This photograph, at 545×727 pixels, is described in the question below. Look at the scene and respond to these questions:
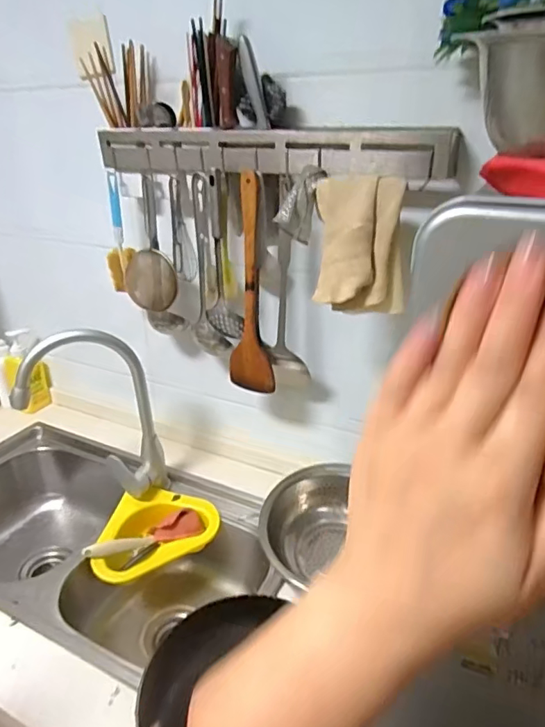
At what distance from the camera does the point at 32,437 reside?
3.932ft

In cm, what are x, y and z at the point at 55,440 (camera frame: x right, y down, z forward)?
(-52.2, 18.4, 121.3)

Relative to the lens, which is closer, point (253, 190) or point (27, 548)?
point (253, 190)

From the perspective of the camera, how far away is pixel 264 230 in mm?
820

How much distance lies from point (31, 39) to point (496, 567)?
1398 mm

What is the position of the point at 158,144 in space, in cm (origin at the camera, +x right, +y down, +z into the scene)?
(-18.9, -36.4, 83.8)

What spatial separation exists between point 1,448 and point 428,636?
1.176 m

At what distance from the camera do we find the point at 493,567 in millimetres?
179

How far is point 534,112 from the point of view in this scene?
0.304m

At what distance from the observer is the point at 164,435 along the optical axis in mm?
1140

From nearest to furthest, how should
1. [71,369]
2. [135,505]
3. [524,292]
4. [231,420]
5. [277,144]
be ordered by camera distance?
[524,292] < [277,144] < [135,505] < [231,420] < [71,369]

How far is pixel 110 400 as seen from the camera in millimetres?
1395

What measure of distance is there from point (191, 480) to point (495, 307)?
37.66 inches

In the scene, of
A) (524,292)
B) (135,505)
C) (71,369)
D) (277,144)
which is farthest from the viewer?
(71,369)

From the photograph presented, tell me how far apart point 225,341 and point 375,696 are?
0.768 metres

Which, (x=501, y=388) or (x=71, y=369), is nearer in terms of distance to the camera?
(x=501, y=388)

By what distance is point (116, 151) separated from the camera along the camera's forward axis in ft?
2.882

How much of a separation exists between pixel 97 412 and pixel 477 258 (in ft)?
4.356

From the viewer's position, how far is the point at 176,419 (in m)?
1.142

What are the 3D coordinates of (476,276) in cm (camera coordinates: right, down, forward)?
(7.8, -3.3, 19.5)

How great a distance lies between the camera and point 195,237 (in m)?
0.873

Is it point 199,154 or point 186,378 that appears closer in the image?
point 199,154

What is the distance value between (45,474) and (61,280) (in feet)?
1.678
